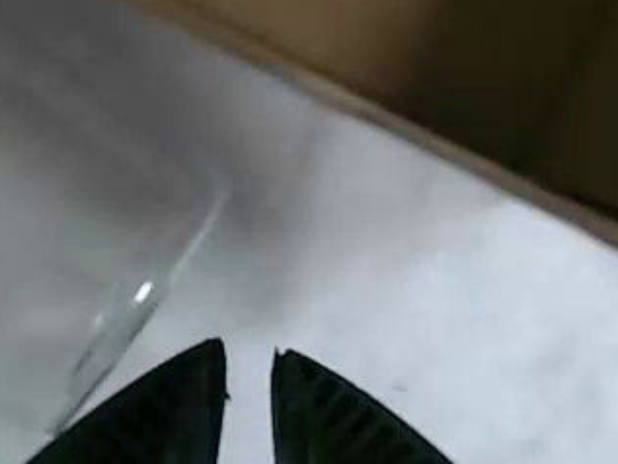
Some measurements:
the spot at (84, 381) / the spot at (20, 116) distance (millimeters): 43
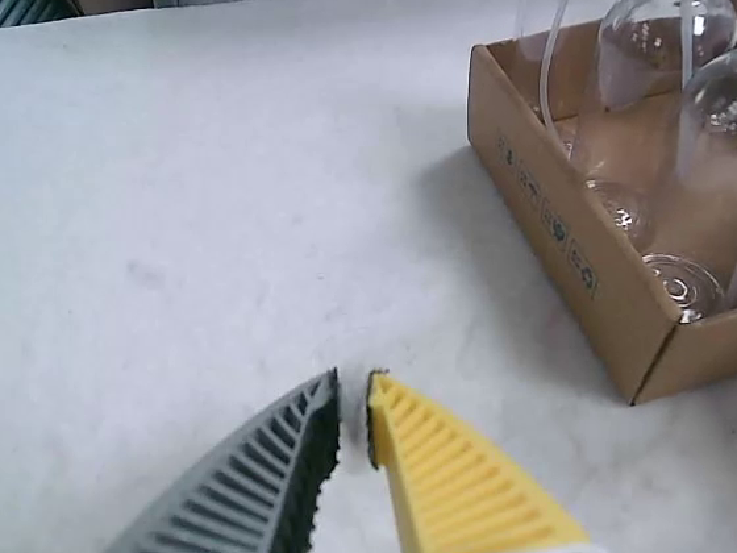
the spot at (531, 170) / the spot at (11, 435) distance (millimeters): 247
